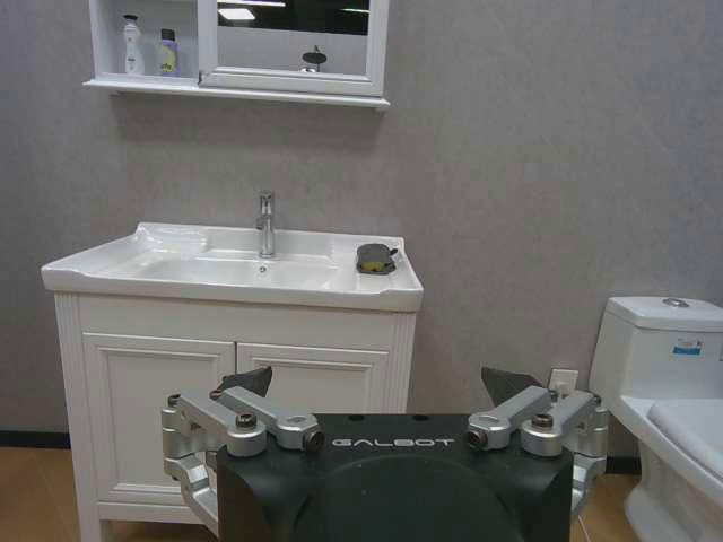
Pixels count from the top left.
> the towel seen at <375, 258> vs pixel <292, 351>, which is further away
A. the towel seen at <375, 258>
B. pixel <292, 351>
A. the towel seen at <375, 258>
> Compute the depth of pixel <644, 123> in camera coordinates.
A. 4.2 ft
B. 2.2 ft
A. 4.2 ft
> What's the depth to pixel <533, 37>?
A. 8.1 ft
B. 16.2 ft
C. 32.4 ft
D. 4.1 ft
D. 4.1 ft
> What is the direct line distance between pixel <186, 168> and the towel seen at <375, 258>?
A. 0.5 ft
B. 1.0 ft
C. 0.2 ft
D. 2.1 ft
D. 2.1 ft
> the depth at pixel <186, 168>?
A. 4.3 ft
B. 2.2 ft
A. 4.3 ft
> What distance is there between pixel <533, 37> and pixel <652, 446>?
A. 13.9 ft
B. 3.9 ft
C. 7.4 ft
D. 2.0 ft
B. 3.9 ft
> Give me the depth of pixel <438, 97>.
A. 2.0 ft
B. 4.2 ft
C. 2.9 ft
B. 4.2 ft
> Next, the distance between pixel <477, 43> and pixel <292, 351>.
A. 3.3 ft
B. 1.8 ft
A. 3.3 ft
